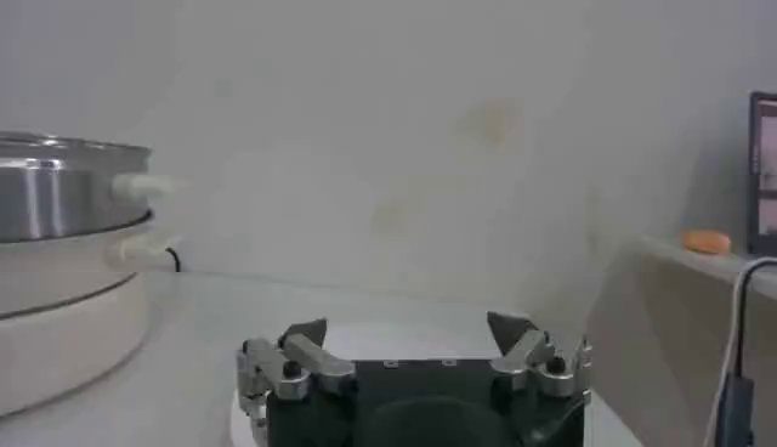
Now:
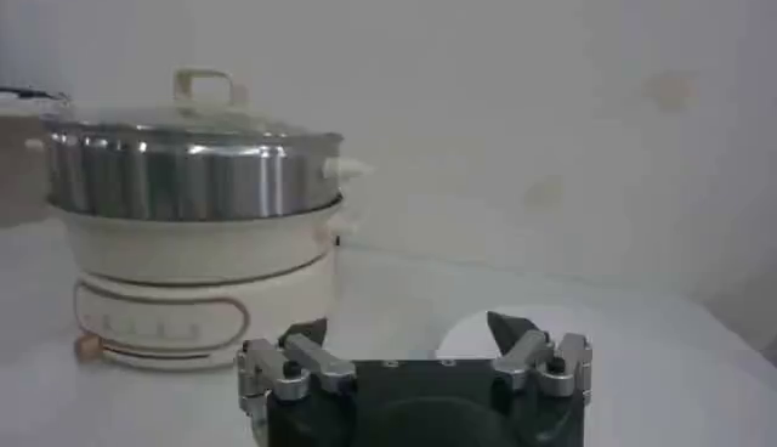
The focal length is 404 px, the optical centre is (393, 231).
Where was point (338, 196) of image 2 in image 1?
[146, 214]
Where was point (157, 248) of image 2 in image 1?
out of view
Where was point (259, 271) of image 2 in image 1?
[26, 302]
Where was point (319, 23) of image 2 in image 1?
[159, 34]
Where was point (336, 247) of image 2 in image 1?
[179, 273]
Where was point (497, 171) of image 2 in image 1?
[345, 194]
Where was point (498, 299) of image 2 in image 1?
[342, 320]
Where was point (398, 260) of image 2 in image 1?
[247, 285]
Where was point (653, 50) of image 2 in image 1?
[477, 88]
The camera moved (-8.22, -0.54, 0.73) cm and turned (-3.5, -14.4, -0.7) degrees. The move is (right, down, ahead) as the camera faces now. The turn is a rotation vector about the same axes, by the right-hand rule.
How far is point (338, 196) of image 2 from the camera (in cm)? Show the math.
Same point in image 1: (146, 214)
Lens distortion: small
Without the rotation = (146, 214) rotated by (3.5, 14.4, 0.7) degrees = (269, 190)
Disparity in x = 269 - 338 = -69 px
Pixels from centre = 269 - 393 = -124 px
Depth = (focal length · move right - pixels from centre · move ahead) / disparity = (404 · (-8.22) - (-124) · 0.73) / (-69) = (-3320.88 - (-90.52)) / (-69) = -3230.36 / (-69) = 46.8 cm
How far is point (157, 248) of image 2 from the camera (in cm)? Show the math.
Same point in image 1: out of view, so can't triangulate
Depth by eye ≈ 34.8 cm
